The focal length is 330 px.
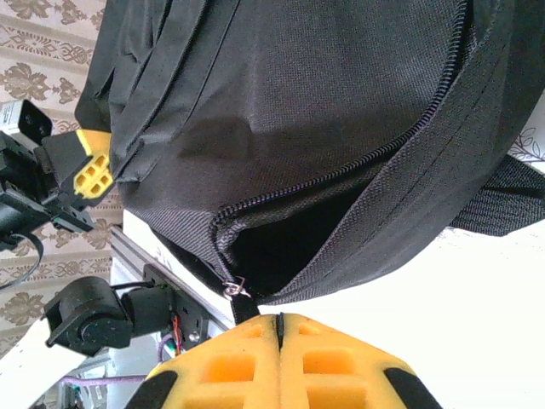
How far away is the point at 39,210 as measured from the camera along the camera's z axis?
28.7 cm

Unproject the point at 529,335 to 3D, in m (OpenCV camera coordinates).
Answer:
(0.133, 0.069, 0.172)

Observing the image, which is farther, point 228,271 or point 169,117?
point 169,117

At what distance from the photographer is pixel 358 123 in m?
0.14

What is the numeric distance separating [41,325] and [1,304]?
35.0 centimetres

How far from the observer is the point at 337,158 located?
0.449 feet

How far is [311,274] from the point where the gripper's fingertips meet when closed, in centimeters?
1.9

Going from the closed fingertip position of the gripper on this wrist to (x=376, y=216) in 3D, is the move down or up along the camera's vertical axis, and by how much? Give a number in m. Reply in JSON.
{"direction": "up", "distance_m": 0.032}

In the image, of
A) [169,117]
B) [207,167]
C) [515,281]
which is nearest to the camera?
[207,167]

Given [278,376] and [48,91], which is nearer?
[278,376]

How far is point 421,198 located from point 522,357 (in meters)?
0.13

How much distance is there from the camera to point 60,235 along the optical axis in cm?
66.2

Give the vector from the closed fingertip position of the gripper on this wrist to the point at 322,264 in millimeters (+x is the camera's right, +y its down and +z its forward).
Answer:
(13, -17, 8)

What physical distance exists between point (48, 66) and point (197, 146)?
0.61 metres

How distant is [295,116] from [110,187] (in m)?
0.24

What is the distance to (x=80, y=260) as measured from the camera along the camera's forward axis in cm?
69.6

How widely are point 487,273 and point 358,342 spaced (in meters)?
0.15

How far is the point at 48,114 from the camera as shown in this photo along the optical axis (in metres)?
0.61

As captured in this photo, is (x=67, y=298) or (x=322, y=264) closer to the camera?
(x=322, y=264)

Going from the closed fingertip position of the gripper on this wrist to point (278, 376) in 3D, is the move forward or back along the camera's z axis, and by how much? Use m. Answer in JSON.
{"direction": "back", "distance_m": 0.032}

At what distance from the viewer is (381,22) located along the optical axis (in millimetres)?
150

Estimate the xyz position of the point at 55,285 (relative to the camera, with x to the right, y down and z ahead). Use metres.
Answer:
(-0.450, 0.166, 0.674)

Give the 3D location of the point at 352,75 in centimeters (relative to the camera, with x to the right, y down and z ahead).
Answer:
(3.5, -5.8, 15.0)

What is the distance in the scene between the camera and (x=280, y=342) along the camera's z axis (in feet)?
0.24

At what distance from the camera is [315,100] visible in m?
0.15

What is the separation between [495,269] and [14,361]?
452 millimetres

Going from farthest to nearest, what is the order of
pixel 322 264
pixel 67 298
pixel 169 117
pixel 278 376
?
1. pixel 67 298
2. pixel 169 117
3. pixel 322 264
4. pixel 278 376
